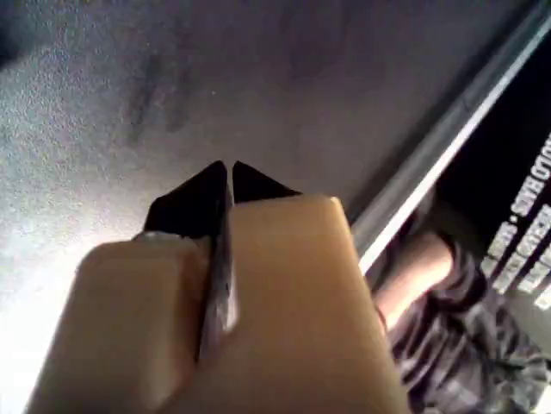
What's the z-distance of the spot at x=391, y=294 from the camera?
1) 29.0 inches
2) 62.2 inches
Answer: 1
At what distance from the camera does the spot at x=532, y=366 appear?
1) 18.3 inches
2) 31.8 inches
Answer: 2
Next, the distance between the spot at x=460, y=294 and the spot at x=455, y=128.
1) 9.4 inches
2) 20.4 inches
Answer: 2
